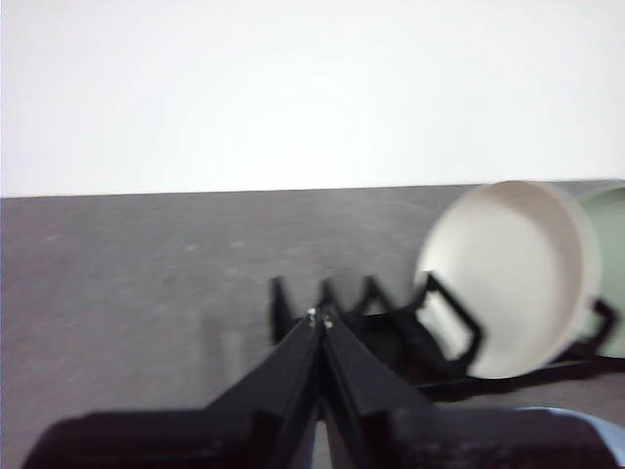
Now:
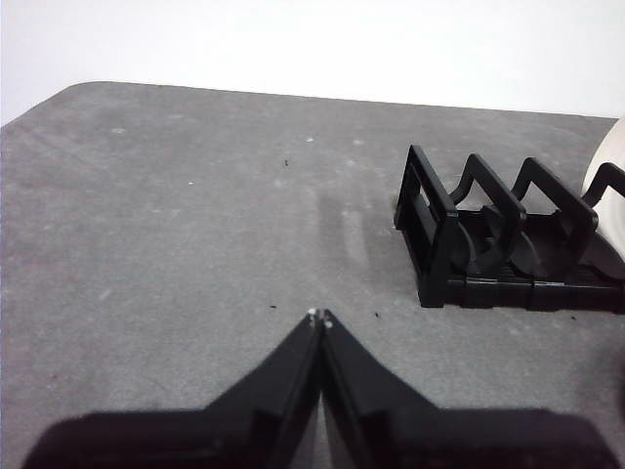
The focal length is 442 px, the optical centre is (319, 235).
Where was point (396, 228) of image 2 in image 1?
[271, 343]
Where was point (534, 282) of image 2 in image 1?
hidden
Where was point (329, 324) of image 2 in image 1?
on the gripper
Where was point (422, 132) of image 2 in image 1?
[294, 224]
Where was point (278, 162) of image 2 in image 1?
[160, 282]
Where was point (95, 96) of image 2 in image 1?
out of view
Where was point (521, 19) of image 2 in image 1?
[367, 115]
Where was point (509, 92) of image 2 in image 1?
[366, 172]
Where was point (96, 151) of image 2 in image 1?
out of view
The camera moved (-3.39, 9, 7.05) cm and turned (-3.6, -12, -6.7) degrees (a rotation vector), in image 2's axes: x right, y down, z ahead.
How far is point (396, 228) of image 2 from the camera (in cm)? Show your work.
Match in image 1: (271, 343)
Lens distortion: small
Corrected for the turn = (271, 343) rotated by (3.6, 12, 6.7) degrees = (353, 313)
Shift in y = 313 - 228 = 85 px
Pixels from centre = 313 - 235 = 78 px
Depth = (focal length * move down - pixels from centre * move ahead) / shift = (442 * 9 - 78 * 7.05) / 85 = (3978 - 549.9) / 85 = 3428.1 / 85 = 40.3 cm
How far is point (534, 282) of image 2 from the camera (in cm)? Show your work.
Match in image 1: hidden, so can't triangulate
Estimated depth ≈ 32.1 cm
